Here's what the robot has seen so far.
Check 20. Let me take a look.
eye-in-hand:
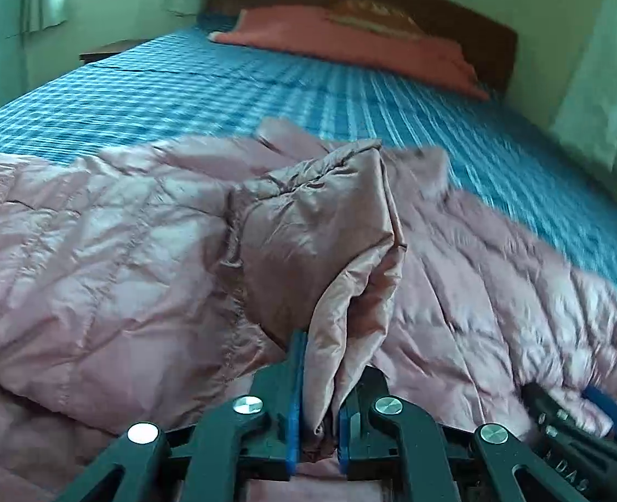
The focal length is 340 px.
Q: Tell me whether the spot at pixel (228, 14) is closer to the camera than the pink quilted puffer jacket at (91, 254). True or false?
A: false
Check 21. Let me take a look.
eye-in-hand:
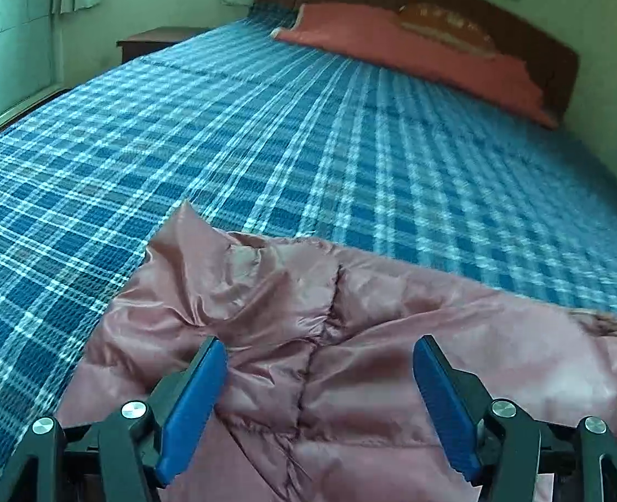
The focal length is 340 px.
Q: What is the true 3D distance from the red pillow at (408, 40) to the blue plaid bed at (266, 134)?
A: 83.0cm
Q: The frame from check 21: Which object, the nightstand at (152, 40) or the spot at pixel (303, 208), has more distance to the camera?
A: the nightstand at (152, 40)
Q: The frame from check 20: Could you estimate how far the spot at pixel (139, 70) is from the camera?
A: 55.3cm
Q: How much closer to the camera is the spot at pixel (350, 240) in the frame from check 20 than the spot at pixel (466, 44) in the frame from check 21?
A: 77.9cm
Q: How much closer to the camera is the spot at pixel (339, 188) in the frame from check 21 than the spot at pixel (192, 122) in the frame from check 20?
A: 5.7cm
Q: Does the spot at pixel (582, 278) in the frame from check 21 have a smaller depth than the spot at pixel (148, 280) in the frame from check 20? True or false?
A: false
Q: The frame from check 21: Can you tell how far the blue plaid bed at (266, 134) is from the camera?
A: 37.1cm
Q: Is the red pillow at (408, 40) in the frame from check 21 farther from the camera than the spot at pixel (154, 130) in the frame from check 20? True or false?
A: true
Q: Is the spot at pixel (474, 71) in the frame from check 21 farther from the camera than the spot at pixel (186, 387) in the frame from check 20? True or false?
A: true
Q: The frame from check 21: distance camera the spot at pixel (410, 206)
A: 32.0cm
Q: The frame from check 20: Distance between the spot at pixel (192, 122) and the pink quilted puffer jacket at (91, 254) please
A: 27.3cm
